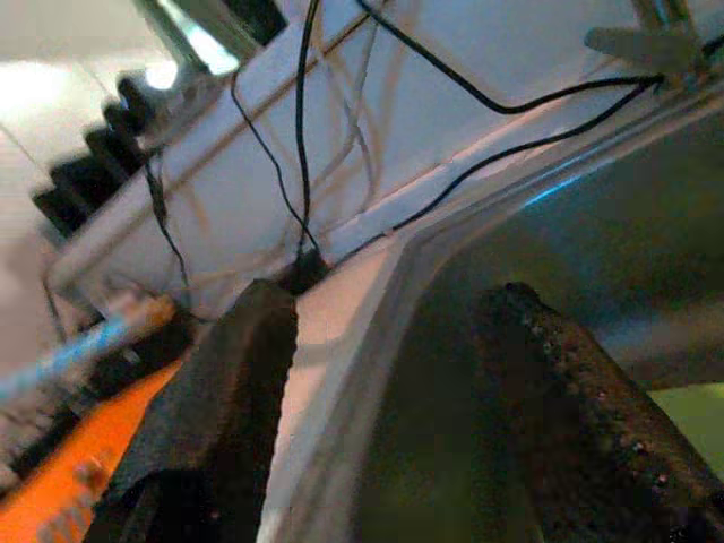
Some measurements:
Prompt: Estimate the camera's range to pixel (373, 153).
Response: approximately 19.3 inches

Prompt: Give me the direct distance from pixel (325, 283) to pixel (618, 54).
Response: approximately 13.8 inches

Prompt: is pixel (136, 119) behind pixel (325, 283) depth-wise
True or false?
Response: true

Prompt: Estimate the true distance between pixel (136, 119) and pixel (134, 138).
Response: approximately 1.1 inches

Prompt: Could you check which is nearer to the camera, pixel (618, 54) or pixel (431, 66)?
Response: pixel (618, 54)

Prompt: Camera-to-pixel (134, 138) range?
Response: approximately 24.9 inches

